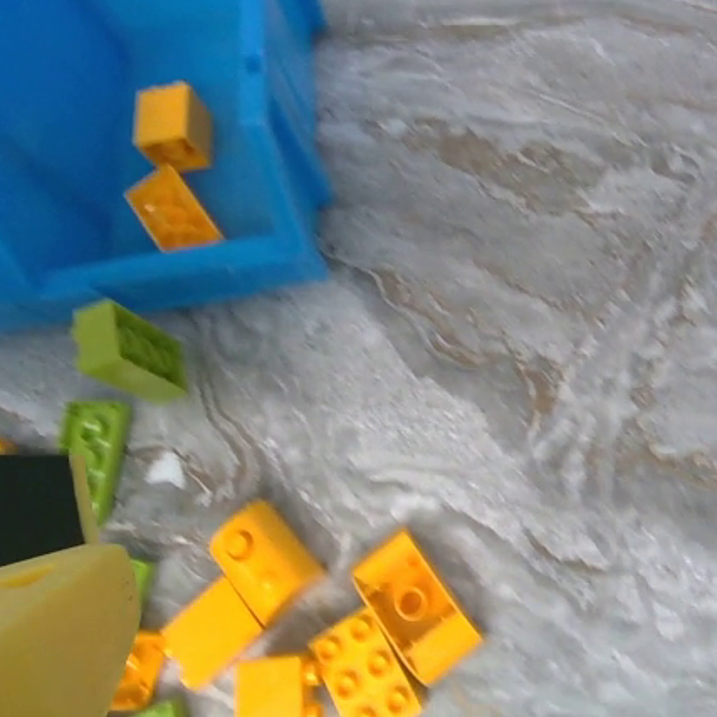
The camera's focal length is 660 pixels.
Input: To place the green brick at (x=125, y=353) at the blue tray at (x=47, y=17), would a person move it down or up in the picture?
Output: up
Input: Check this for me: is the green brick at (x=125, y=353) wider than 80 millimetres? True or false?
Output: false
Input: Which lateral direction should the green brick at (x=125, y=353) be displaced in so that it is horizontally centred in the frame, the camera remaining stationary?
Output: right
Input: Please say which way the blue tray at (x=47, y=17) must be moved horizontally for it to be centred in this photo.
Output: right
